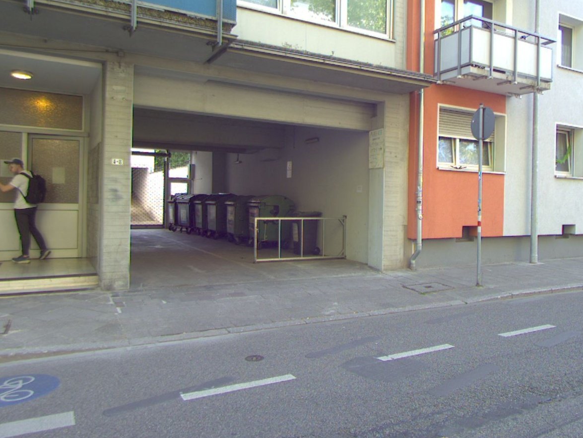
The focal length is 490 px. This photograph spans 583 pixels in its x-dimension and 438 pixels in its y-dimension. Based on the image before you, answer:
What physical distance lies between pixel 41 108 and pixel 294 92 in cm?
472

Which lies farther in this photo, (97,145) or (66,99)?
(66,99)

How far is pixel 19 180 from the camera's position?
8.83 meters

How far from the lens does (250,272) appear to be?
29.7ft

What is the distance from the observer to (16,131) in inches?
366

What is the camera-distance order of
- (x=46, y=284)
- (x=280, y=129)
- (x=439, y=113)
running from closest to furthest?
(x=46, y=284) → (x=439, y=113) → (x=280, y=129)

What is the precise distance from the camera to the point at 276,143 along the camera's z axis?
47.9 ft

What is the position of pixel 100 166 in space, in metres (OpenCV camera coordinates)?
(-2.87, -0.77, 7.65)

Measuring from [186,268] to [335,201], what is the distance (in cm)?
415

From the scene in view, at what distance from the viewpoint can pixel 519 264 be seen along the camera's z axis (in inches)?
425

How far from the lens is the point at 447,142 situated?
11.0 metres

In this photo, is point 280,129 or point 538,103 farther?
point 280,129

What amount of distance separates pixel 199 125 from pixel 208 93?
4779mm

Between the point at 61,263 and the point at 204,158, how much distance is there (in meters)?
10.7

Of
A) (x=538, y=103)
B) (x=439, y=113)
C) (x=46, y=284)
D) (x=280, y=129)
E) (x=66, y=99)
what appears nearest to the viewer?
(x=46, y=284)

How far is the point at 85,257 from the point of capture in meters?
9.80

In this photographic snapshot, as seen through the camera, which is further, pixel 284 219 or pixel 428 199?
pixel 284 219

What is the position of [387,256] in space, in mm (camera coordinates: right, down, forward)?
(1997, 737, 10058)

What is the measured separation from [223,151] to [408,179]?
10715 mm

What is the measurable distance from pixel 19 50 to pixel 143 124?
553 centimetres

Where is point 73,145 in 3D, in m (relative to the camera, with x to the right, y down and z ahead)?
(-4.17, -1.36, 9.72)

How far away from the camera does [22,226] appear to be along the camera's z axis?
357 inches

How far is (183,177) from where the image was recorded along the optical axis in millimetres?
21932
